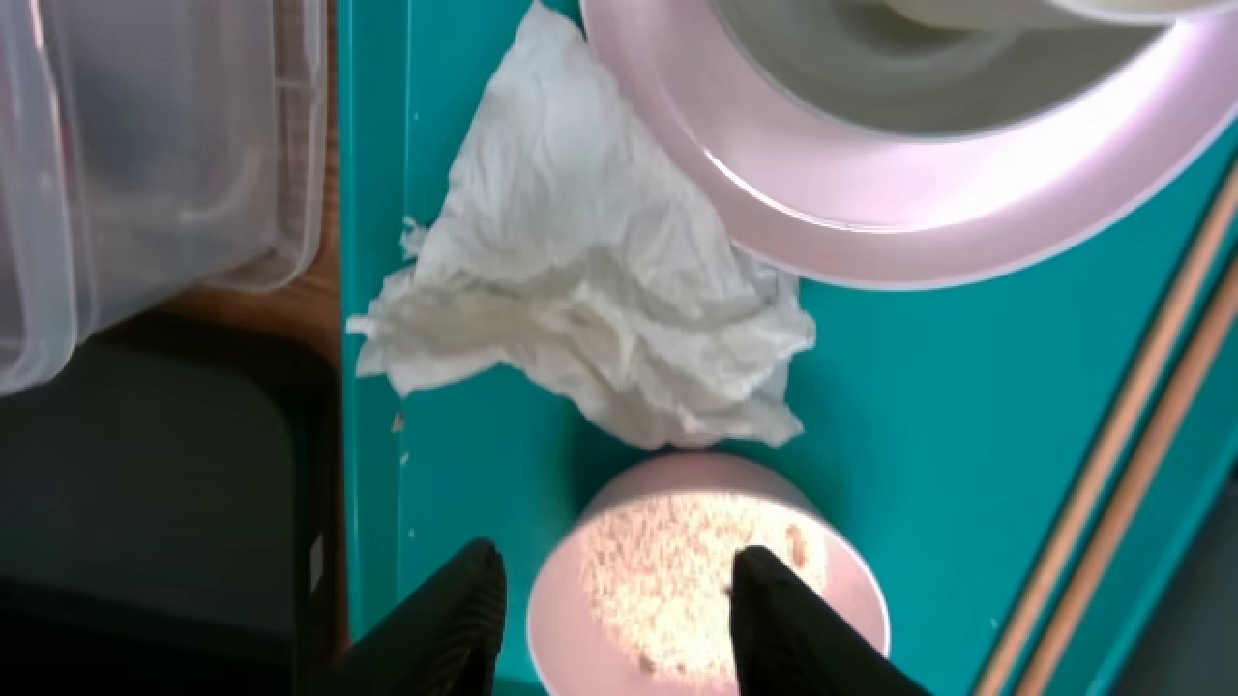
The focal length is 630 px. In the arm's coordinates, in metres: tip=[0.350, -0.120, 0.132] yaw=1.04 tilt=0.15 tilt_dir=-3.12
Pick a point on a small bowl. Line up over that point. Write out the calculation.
Small bowl: pixel (583, 666)
Where the gripper would land: (646, 344)
Gap right in the image ≈ -0.020 m
Gap up in the image ≈ -0.126 m
Image right, in the arm's axes = (cos(yaw), sin(yaw)) = (cos(1.04), sin(1.04)) = (0.506, 0.862)
Image up, in the arm's axes = (-sin(yaw), cos(yaw)) = (-0.862, 0.506)
Move = gap right * image right + gap up * image up = -0.020 * (0.506, 0.862) + (-0.126) * (-0.862, 0.506) = (0.098, -0.081) m
Target = tip + move = (0.350, -0.120) + (0.098, -0.081) = (0.448, -0.201) m
Length of the move = sqrt(0.098^2 + (-0.081)^2) = 0.127 m
Lined up before the move (within 0.02 m)? 0.127 >= 0.02, so no
